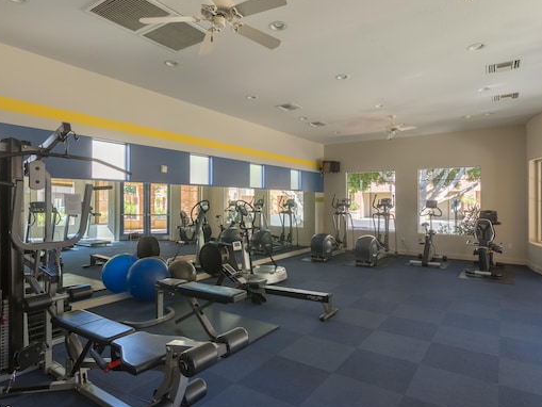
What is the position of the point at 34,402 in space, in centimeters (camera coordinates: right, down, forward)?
(-176, 148, 251)

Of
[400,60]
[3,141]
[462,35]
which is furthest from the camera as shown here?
[400,60]

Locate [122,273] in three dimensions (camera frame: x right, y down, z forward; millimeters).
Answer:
(-2120, 1001, 4808)

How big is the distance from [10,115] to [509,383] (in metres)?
5.65

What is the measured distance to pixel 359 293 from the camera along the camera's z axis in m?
5.24

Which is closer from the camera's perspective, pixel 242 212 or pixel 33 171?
pixel 33 171

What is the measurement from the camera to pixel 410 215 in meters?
8.79

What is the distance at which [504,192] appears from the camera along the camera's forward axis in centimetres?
763

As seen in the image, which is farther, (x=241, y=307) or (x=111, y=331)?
(x=241, y=307)

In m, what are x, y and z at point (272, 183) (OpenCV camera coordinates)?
(0.03, -0.48, 8.18)

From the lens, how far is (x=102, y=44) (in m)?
3.77

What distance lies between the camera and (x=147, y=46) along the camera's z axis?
382cm

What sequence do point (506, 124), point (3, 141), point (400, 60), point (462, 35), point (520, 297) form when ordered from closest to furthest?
1. point (3, 141)
2. point (462, 35)
3. point (400, 60)
4. point (520, 297)
5. point (506, 124)

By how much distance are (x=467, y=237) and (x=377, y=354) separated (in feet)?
20.4

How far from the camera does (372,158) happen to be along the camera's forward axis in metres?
9.38

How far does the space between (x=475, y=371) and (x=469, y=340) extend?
70 centimetres

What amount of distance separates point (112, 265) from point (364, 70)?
445 centimetres

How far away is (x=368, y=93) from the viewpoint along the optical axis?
212 inches

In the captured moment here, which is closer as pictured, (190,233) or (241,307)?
(241,307)

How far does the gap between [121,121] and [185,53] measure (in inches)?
65.3

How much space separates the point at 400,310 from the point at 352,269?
8.70 feet

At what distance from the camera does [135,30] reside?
3.43 metres

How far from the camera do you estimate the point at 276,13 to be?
3.11 metres
